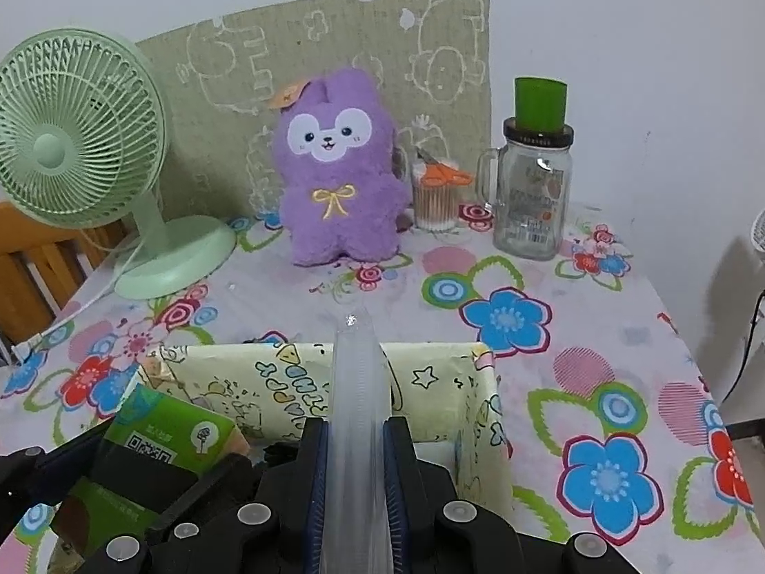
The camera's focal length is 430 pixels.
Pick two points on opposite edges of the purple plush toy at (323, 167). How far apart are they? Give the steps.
True size ≈ 12.1 cm
Edges: (279, 172), (391, 161)
Apparent size = √((391 - 279)² + (172 - 161)²) = 113 px
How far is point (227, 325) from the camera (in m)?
0.40
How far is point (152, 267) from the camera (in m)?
0.47
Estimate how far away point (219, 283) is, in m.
0.46
